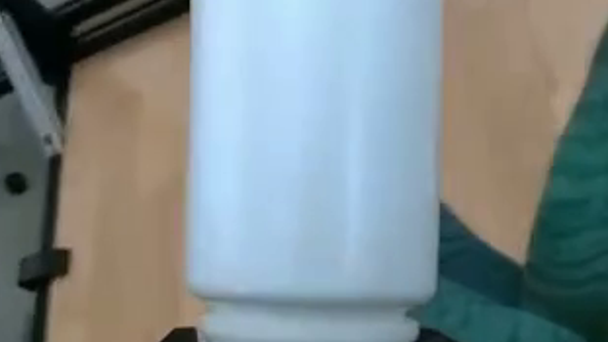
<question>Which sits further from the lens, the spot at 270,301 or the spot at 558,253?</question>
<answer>The spot at 558,253</answer>
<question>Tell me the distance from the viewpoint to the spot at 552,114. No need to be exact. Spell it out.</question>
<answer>Four hundred twenty-eight millimetres</answer>
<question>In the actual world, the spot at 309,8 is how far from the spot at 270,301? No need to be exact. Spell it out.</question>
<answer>Forty-two millimetres</answer>
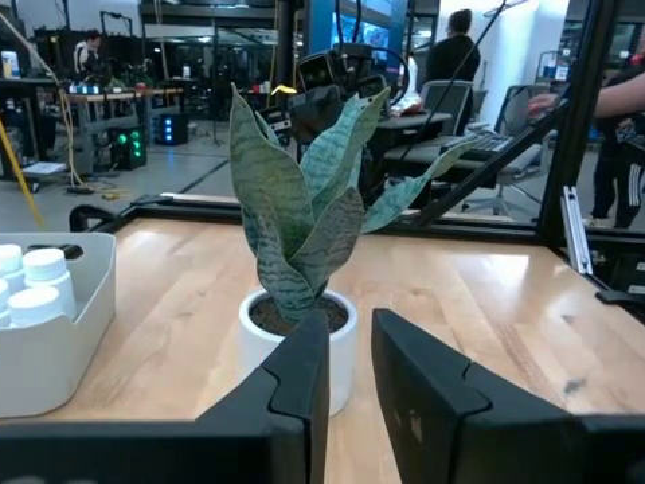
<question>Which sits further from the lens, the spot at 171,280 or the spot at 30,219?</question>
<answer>The spot at 30,219</answer>
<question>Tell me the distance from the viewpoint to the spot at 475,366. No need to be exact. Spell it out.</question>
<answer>Seventy-four millimetres</answer>
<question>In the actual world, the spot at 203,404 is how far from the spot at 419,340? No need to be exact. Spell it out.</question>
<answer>Three hundred one millimetres</answer>
